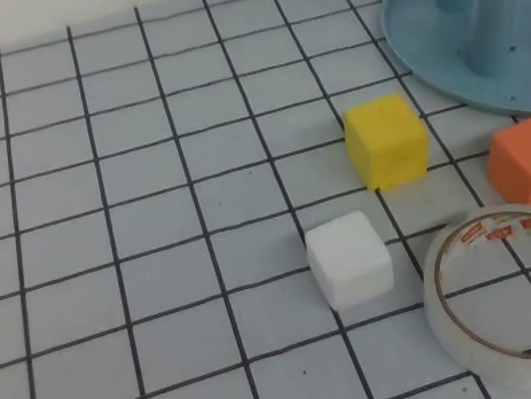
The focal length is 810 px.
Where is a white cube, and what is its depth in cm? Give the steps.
Location: (348, 255)
Opposite edges: (333, 221), (366, 299)
Apparent size = sqrt((366 - 333)**2 + (299 - 221)**2) = 85 px
Real size ~ 4.0 cm
Depth = focal length * real size / apparent size = 810 * 4.0 / 85 = 38.1 cm
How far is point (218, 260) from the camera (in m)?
0.423
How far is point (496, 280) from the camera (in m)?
0.403
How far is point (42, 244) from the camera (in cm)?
43.6
